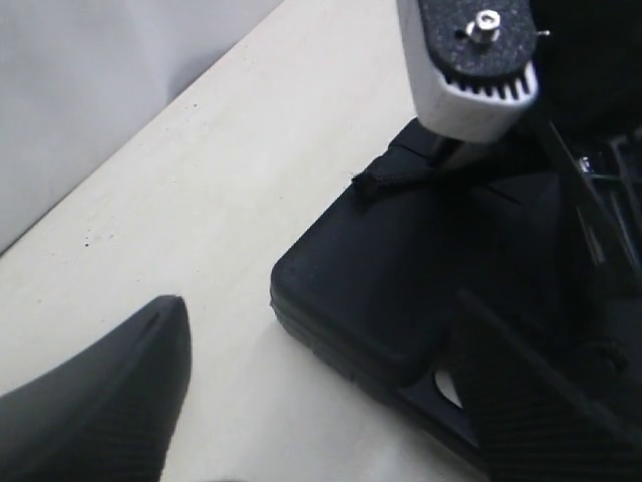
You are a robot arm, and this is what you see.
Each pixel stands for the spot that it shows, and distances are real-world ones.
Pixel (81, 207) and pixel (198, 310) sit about 10.7 centimetres from each other.
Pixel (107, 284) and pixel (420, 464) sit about 17.2 centimetres from each other.
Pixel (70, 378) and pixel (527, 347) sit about 7.6 centimetres from each other.
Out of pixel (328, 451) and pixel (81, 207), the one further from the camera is pixel (81, 207).
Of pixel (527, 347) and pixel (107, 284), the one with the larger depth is pixel (107, 284).
